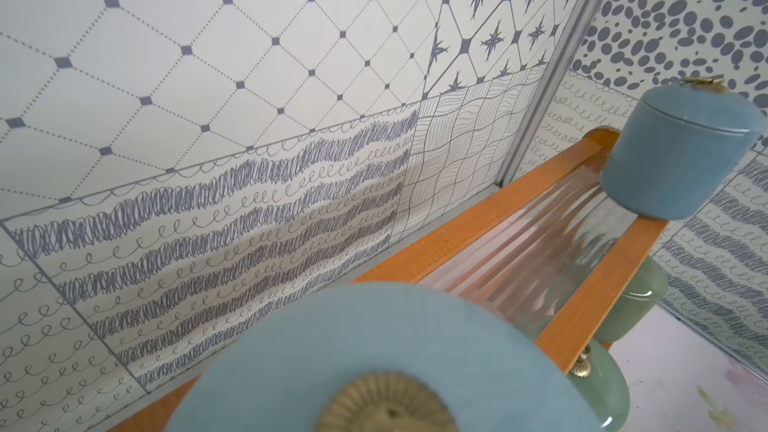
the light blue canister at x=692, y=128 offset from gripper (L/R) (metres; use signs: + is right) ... 0.21
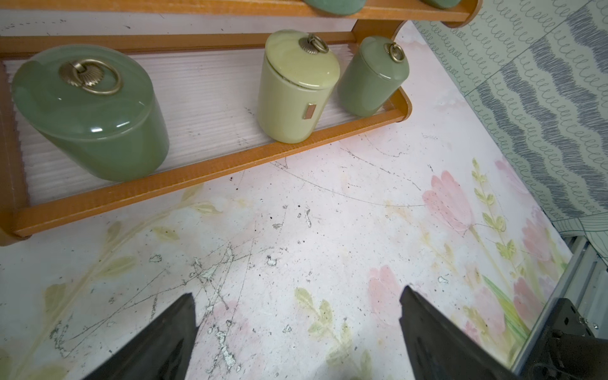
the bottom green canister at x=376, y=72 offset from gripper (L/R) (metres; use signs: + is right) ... 0.10
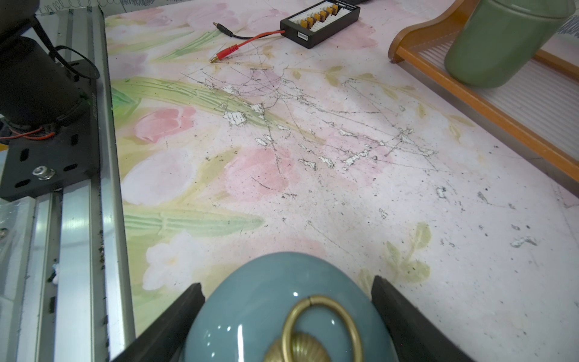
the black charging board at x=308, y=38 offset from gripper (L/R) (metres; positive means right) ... 0.03
